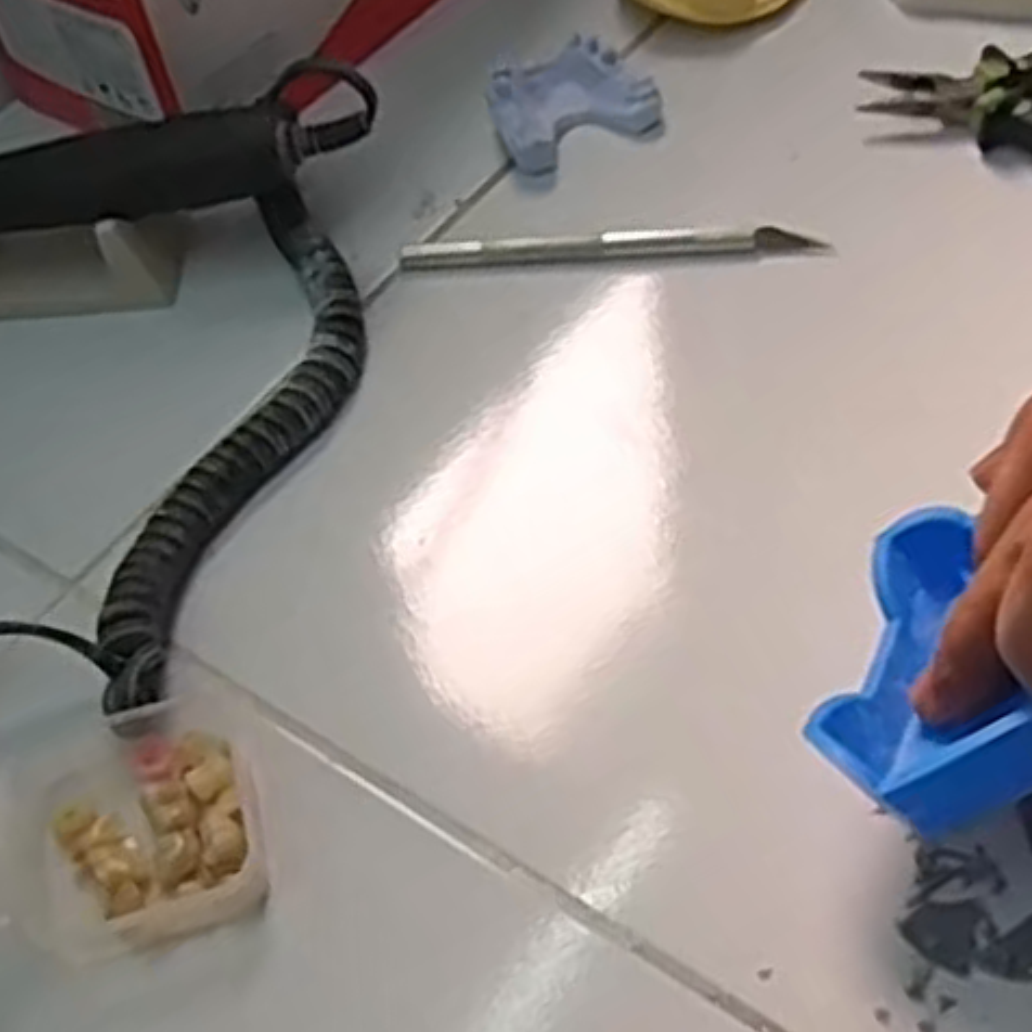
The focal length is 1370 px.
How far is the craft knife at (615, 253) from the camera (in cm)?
44.6
